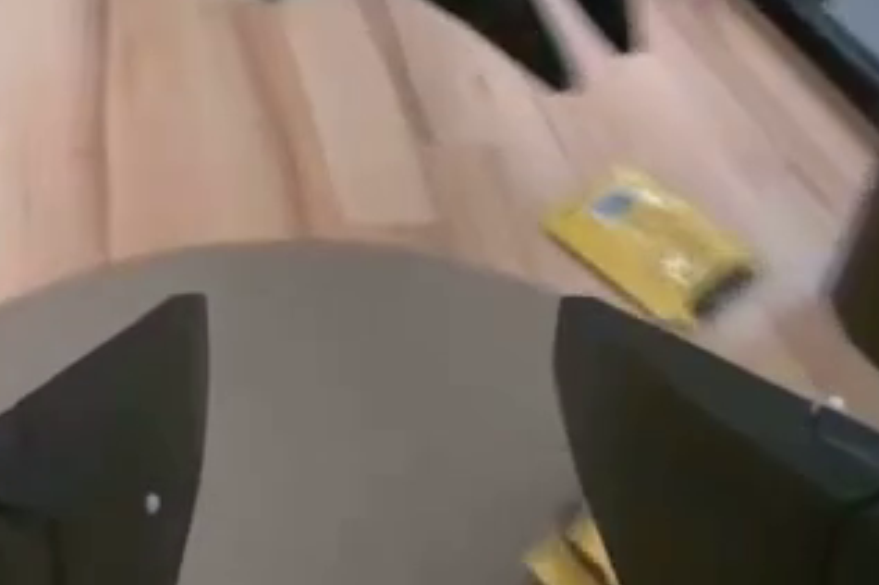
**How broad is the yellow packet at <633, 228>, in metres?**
0.066 metres

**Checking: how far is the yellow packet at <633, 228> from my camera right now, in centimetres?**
37.5 centimetres

